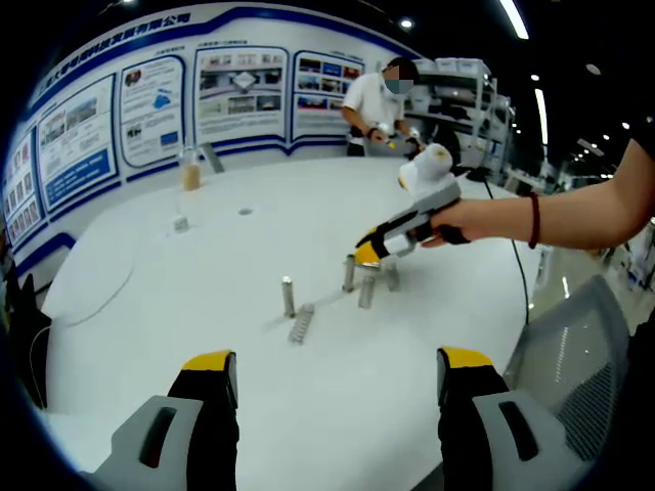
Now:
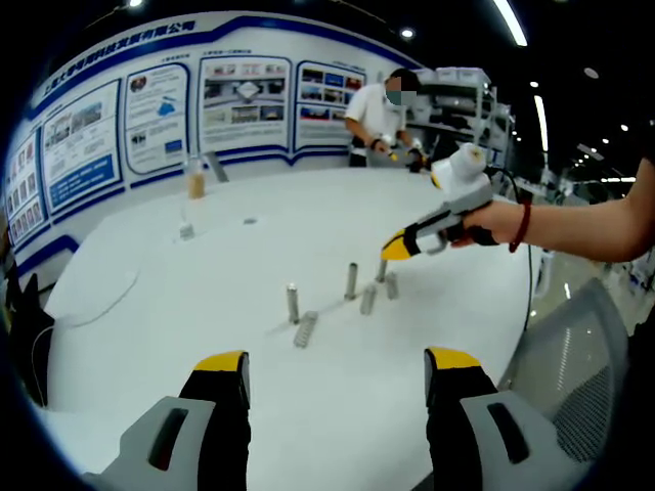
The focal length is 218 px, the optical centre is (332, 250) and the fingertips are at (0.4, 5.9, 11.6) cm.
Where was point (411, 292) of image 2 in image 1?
[412, 284]
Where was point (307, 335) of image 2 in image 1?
[303, 329]
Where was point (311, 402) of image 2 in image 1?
[309, 399]
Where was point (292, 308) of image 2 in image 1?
[287, 302]
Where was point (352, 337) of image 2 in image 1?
[350, 330]
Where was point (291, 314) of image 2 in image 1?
[286, 308]
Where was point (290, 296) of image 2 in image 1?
[285, 289]
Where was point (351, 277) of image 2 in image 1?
[349, 269]
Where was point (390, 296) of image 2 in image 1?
[391, 287]
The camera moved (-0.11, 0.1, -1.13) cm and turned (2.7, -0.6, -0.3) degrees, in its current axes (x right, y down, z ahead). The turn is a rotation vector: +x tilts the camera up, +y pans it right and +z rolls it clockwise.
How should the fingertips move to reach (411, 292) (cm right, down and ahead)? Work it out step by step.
In image 1: (412, 284)
Lens distortion: small
Without the rotation = (412, 284) rotated by (-2.7, 0.6, 0.3) degrees = (415, 295)
Shift in x = 415 - 411 = 4 px, too small to triangulate
Depth ≈ 33.0 cm
Right of the camera ≈ 12.7 cm
Down from the camera ≈ 6.7 cm
From the fingertips = (right, down, depth) - fingertips = (12.7, 6.7, 33.0) - (0.4, 5.9, 11.6) = (12.3, 0.8, 21.4) cm
Is that point where the fingertips would close? no
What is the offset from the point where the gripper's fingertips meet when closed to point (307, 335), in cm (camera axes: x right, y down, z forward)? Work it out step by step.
In image 1: (303, 329)
Lens distortion: small
Without the rotation = (303, 329) rotated by (-2.7, 0.6, 0.3) degrees = (304, 341)
Shift in y = 341 - 335 = 6 px, too small to triangulate
Depth ≈ 25.0 cm
Right of the camera ≈ -3.1 cm
Down from the camera ≈ 10.3 cm
From the fingertips = (right, down, depth) - fingertips = (-3.1, 10.3, 25.0) - (0.4, 5.9, 11.6) = (-3.5, 4.4, 13.4) cm
Is that point where the fingertips would close? no
